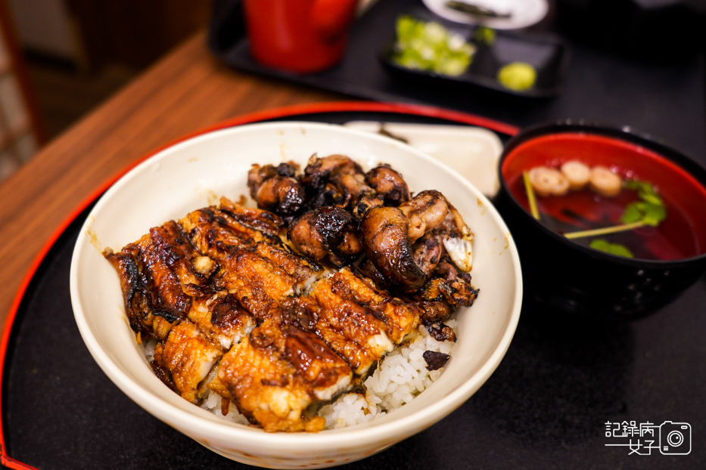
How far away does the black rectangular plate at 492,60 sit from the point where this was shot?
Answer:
505 mm
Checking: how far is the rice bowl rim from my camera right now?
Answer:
189 mm
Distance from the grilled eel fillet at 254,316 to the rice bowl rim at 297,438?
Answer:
55 mm
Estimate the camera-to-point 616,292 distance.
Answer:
258 mm
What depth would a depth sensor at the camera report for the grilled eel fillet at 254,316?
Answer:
229 mm
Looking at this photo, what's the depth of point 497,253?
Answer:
249 mm
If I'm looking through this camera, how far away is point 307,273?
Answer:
242 mm
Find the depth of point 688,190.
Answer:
304 mm
